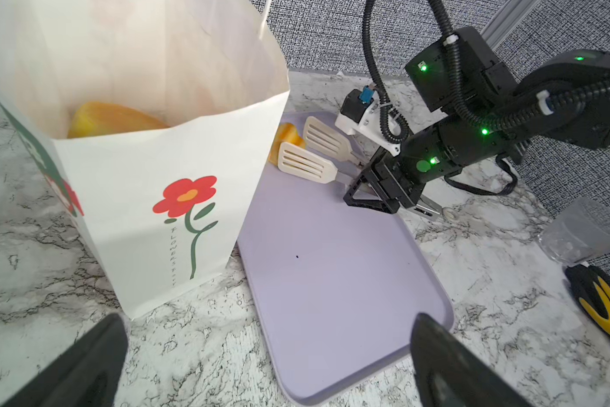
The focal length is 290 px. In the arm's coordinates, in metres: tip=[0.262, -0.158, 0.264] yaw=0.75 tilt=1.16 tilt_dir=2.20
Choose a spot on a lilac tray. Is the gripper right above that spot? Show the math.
Lilac tray: at (341, 277)
Spot straight below the gripper: (192, 383)
Error right in the image: about 0.177 m
Error up in the image: about 0.110 m
Image right, in the arm's axes = (cos(yaw), sin(yaw)) = (cos(0.75), sin(0.75)) = (0.732, 0.682)
Image up, in the arm's axes = (-sin(yaw), cos(yaw)) = (-0.682, 0.732)
Move = error right * image right + error up * image up = 0.177 * (0.732, 0.682) + 0.110 * (-0.682, 0.732) = (0.055, 0.201) m
Goal = tip + move = (0.262, -0.158) + (0.055, 0.201) = (0.317, 0.043) m
Length of the move = sqrt(0.055^2 + 0.201^2) = 0.208 m
Lined up (within 0.02 m)? 0.208 >= 0.02, so no
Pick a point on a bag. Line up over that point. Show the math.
Bag: at (86, 9)
Spot straight below the gripper: (192, 383)
Error right in the image: about -0.141 m
Error up in the image: about 0.230 m
Image right, in the arm's axes = (cos(yaw), sin(yaw)) = (cos(0.75), sin(0.75)) = (0.732, 0.682)
Image up, in the arm's axes = (-sin(yaw), cos(yaw)) = (-0.682, 0.732)
Move = error right * image right + error up * image up = -0.141 * (0.732, 0.682) + 0.230 * (-0.682, 0.732) = (-0.260, 0.072) m
Goal = tip + move = (0.262, -0.158) + (-0.260, 0.072) = (0.002, -0.086) m
Length of the move = sqrt((-0.260)^2 + 0.072^2) = 0.270 m
Lined up before the move (within 0.02 m)? 0.270 >= 0.02, so no
